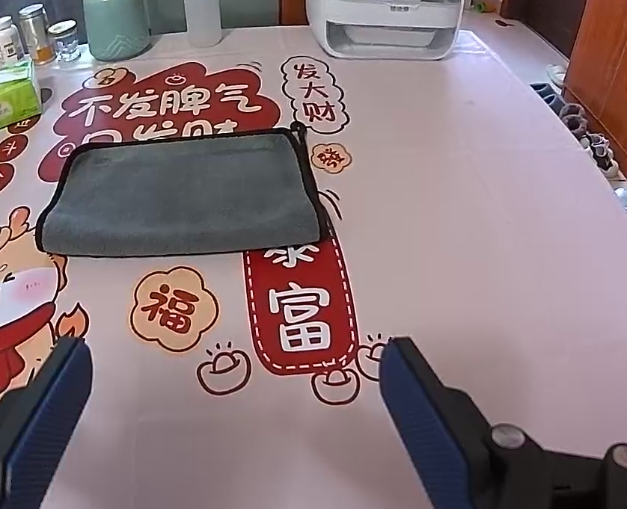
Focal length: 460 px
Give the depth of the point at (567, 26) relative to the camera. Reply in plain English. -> Measured from the camera, the point at (567, 26) is 247.5 cm away.
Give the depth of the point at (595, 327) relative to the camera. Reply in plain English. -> Measured from the camera, the point at (595, 327) is 42.2 cm away.
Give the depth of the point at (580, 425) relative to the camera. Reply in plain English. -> Measured from the camera, the point at (580, 425) is 35.5 cm away.
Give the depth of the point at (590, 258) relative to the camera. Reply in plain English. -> Measured from the camera, the point at (590, 258) is 48.0 cm away.
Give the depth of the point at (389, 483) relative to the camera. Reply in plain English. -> Measured from the camera, the point at (389, 483) is 32.2 cm away.
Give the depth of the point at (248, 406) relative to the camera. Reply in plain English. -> Measured from the camera, the point at (248, 406) is 35.4 cm away.
